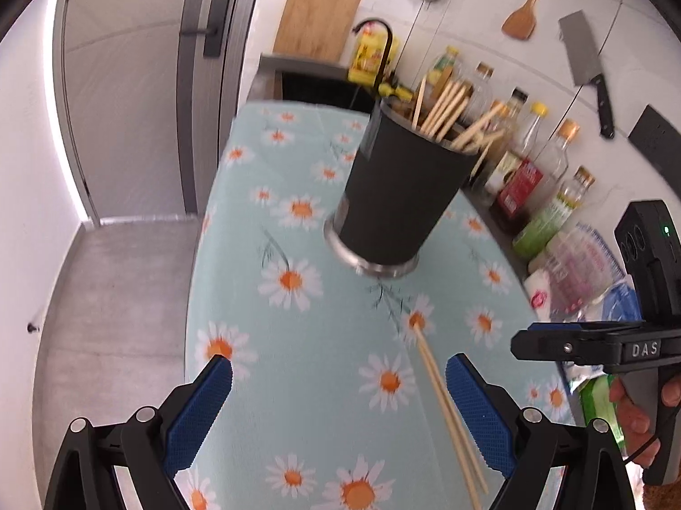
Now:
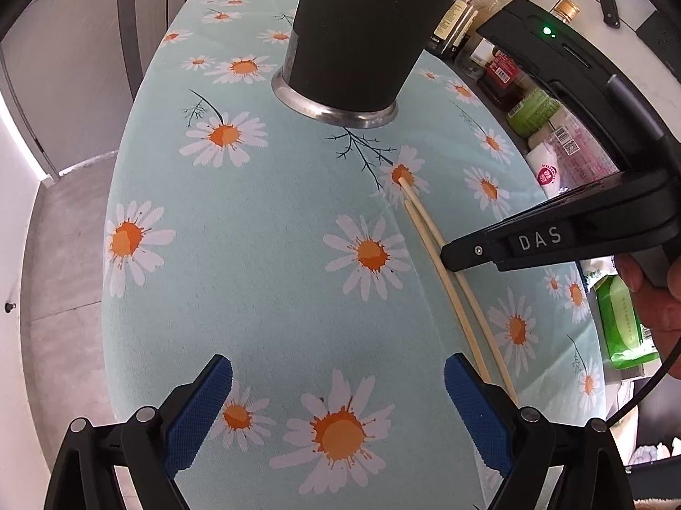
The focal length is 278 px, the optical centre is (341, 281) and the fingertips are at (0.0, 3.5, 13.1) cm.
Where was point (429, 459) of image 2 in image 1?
out of view
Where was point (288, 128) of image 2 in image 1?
[337, 280]
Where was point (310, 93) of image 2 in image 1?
[354, 248]
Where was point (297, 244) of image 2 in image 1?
[341, 372]
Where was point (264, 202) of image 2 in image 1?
[321, 341]
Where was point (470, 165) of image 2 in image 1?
[471, 304]
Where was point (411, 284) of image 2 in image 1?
[414, 402]
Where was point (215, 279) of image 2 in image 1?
[286, 392]
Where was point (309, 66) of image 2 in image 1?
[355, 228]
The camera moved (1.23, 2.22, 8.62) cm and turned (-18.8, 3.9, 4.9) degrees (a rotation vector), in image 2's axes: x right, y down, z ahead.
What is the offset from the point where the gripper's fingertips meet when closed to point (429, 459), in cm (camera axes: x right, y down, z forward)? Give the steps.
Match in image 1: out of view, so can't triangulate
Depth by eye: about 13.3 cm
Right of the camera: about 5.1 cm
Down from the camera: about 10.5 cm
From the fingertips = (right, down, depth) - fingertips = (5.1, 10.5, 13.3) - (0.0, 3.5, 13.1) = (5.1, 7.0, 0.2) cm
Between the fingers? no
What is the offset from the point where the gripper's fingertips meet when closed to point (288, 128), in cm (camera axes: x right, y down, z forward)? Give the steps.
Match in image 1: (337, 280)
Lens distortion: too large to triangulate
Depth by eye: about 18.1 cm
Right of the camera: about -4.0 cm
Down from the camera: about -11.3 cm
From the fingertips = (right, down, depth) - fingertips = (-4.0, -11.3, 18.1) - (0.0, 3.5, 13.1) = (-4.0, -14.8, 5.0) cm
Between the fingers? no
